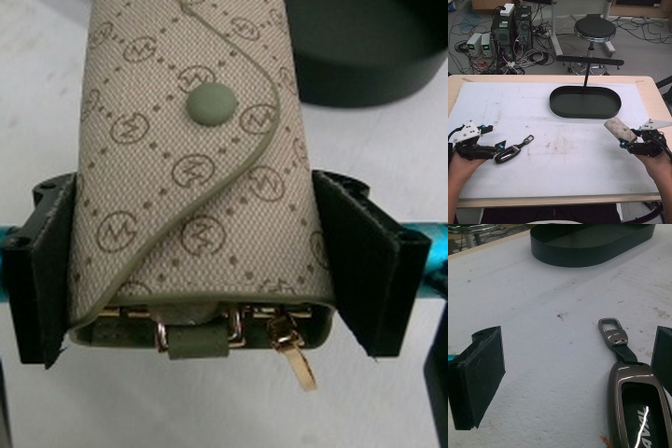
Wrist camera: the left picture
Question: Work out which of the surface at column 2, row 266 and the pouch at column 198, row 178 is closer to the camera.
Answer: surface at column 2, row 266

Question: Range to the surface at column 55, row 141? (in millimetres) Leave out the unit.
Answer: 189

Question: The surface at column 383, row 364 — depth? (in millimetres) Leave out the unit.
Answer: 162

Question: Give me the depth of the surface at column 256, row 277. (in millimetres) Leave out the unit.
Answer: 88

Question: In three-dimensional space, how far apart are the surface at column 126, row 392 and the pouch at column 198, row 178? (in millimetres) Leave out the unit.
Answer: 89

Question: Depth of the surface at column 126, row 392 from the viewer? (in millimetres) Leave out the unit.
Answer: 139

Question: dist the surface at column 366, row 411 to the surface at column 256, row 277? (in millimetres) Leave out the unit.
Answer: 93

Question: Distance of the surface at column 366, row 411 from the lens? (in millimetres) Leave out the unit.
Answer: 151

